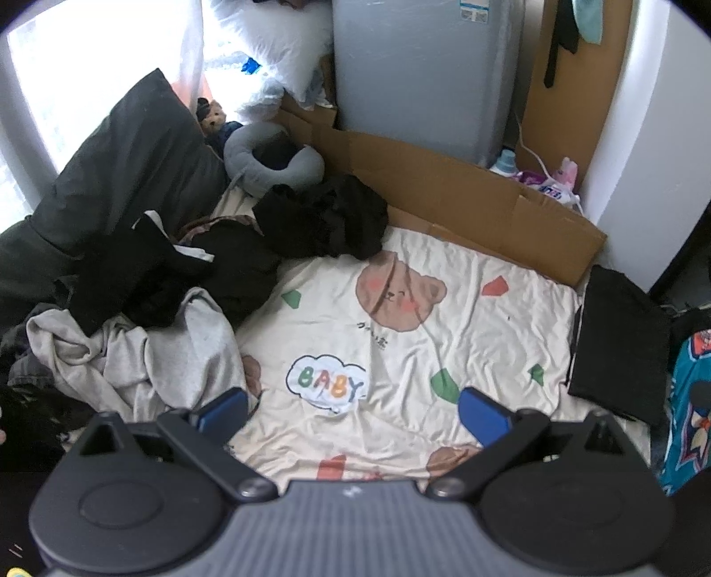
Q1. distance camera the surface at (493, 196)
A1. 710 mm

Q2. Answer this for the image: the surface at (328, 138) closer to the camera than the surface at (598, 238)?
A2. Nope

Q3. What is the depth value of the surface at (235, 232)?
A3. 709 mm

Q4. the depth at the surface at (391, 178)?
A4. 864 mm

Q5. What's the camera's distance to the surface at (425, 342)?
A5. 656 mm

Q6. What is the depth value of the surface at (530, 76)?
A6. 661 mm

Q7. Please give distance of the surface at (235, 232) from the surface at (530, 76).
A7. 931 mm

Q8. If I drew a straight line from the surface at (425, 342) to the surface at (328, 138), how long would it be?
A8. 642 mm

